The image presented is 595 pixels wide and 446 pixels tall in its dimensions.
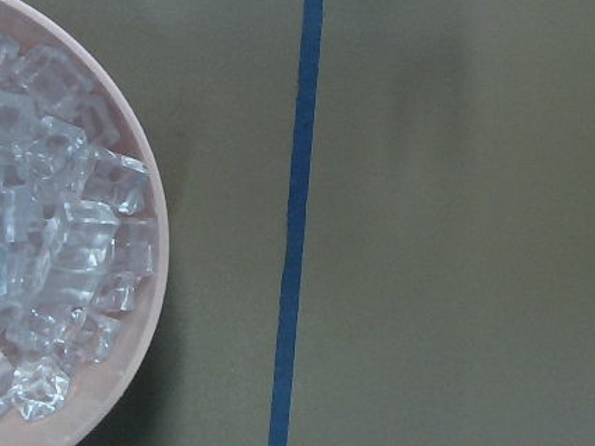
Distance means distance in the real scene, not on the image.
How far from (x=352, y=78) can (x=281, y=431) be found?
19.0 cm

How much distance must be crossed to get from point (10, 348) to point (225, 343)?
0.107 meters

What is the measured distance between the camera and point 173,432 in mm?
349

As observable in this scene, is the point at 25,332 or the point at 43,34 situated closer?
the point at 43,34

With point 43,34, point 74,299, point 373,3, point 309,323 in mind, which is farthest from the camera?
point 309,323

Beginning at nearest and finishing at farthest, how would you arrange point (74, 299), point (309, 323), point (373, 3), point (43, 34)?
point (43, 34), point (74, 299), point (373, 3), point (309, 323)

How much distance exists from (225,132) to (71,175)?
3.47 inches

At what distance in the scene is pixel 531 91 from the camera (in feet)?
1.098

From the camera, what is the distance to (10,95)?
266 mm

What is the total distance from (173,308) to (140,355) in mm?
97

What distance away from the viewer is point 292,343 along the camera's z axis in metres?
0.346

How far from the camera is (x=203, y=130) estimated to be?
0.327 meters

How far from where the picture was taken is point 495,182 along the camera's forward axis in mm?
340

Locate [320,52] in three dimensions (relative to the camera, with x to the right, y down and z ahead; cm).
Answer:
(1.2, -8.7, 32.5)

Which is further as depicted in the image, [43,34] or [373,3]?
[373,3]

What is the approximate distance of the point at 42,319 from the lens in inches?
11.01

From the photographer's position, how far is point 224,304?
341 mm

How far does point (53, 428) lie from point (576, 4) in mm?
317

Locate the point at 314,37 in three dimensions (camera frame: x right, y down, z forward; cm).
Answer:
(0.9, -9.4, 32.4)

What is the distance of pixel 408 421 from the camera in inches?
14.00

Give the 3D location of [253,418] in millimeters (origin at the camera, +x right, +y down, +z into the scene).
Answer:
(-24, 104, 350)

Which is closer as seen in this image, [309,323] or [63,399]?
[63,399]

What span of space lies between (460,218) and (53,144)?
204mm
